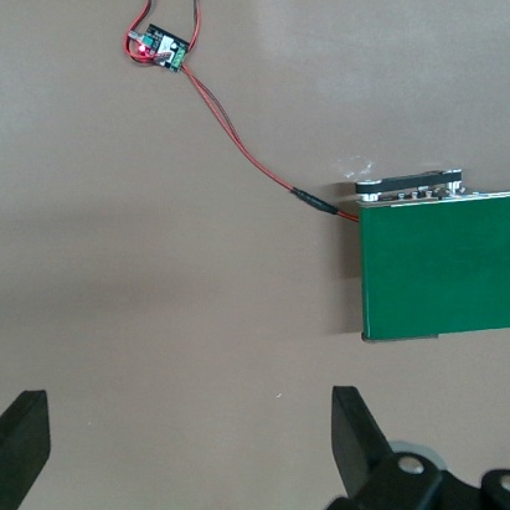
Where does the small circuit board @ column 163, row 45 sit laterally compared with the fingertips?
Left: 5.7 centimetres
how far ahead of the gripper tips is the small circuit board along its axis
38.3 centimetres
